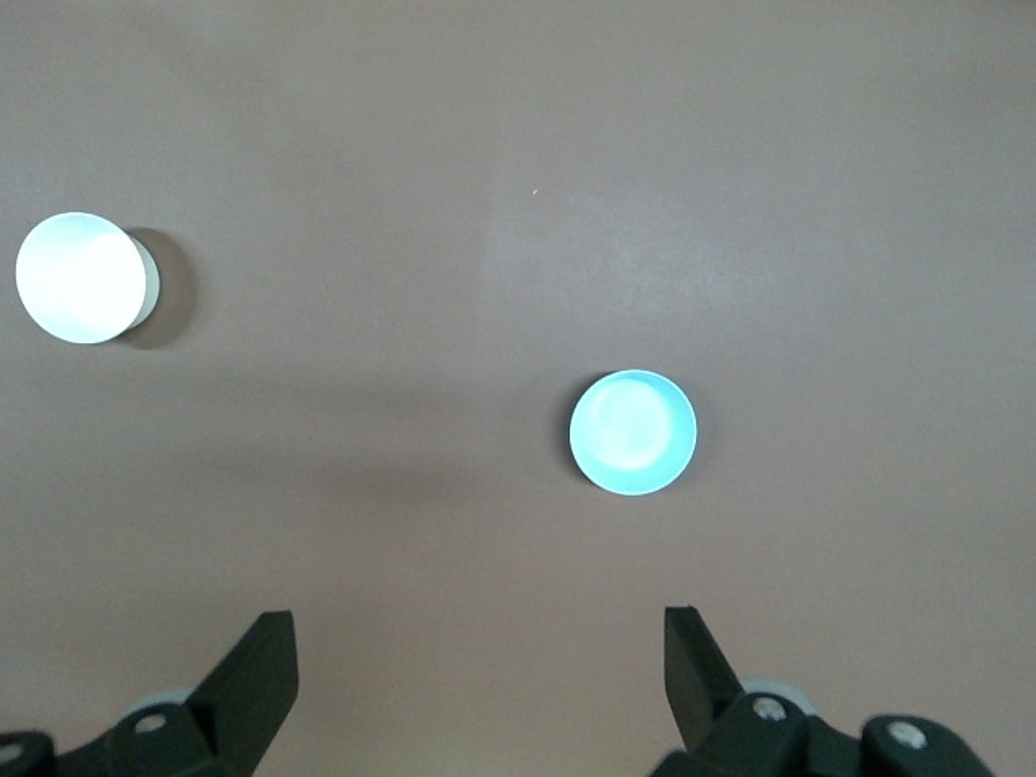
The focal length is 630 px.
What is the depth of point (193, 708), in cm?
11.3
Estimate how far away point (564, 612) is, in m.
0.654
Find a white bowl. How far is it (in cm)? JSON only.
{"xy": [88, 275], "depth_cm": 59.7}
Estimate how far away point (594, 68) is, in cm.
59.2
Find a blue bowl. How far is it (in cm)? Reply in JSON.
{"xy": [635, 424], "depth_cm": 62.5}
